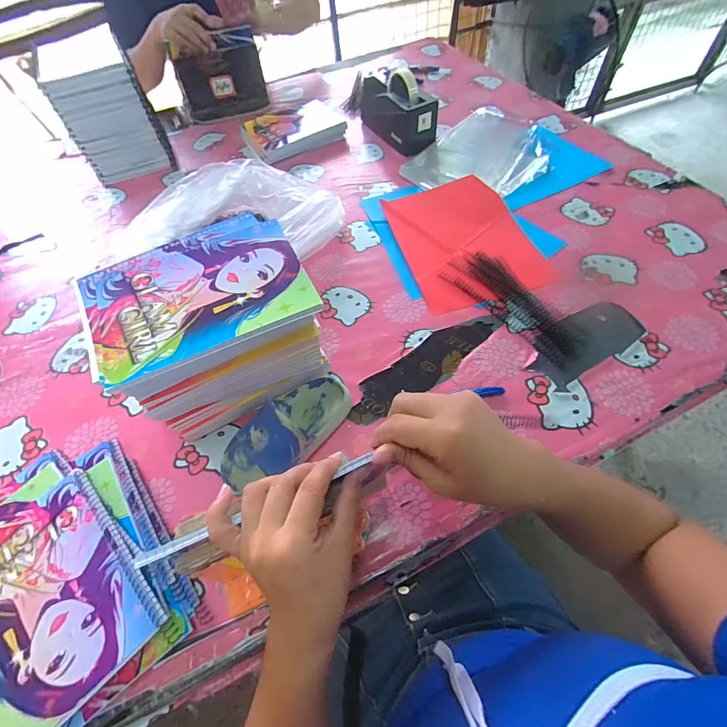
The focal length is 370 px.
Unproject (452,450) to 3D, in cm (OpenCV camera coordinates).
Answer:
(5.9, 5.7, 24.3)

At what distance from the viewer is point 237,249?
39.3 cm

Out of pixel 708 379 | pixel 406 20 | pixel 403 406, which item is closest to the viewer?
pixel 403 406

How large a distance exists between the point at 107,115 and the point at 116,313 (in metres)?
0.633

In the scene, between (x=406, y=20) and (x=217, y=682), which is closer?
(x=217, y=682)

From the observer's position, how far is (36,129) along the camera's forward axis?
4.360 ft

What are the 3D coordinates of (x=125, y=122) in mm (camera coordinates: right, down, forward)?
(-480, -487, 746)

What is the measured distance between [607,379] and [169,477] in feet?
1.847

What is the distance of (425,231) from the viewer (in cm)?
65.3

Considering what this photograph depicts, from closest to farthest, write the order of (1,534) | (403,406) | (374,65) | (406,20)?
1. (403,406)
2. (1,534)
3. (374,65)
4. (406,20)

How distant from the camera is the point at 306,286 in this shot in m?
0.355

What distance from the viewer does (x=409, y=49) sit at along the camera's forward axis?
1102 mm

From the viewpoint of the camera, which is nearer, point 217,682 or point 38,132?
point 217,682

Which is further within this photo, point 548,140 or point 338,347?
point 548,140

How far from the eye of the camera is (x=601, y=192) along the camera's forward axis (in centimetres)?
68.6

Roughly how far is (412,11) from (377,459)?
2139mm

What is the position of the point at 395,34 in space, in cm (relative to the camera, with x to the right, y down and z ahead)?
(14.3, -147.5, 165.4)

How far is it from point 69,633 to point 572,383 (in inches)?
23.33

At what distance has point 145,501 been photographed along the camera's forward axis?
0.424 meters

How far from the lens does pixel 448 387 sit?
0.488 meters

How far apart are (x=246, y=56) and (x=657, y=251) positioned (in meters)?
0.996

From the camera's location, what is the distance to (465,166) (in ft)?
2.514

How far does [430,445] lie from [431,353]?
11.11 inches
